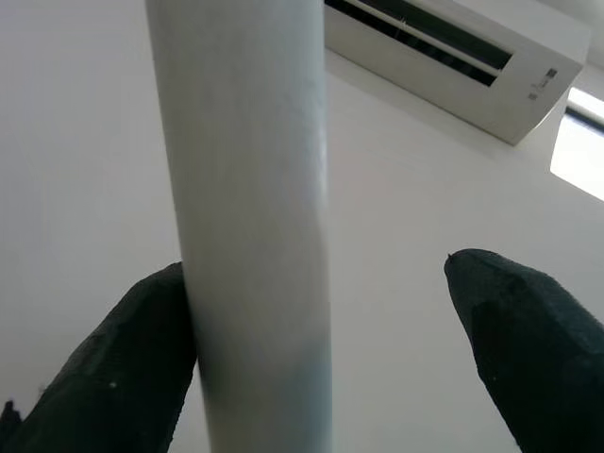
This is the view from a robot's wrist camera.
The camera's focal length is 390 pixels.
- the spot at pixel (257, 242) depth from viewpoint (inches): 3
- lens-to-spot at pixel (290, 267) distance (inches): 3
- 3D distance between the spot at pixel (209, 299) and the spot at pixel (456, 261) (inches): 2
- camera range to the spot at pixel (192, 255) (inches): 3
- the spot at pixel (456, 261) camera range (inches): 4
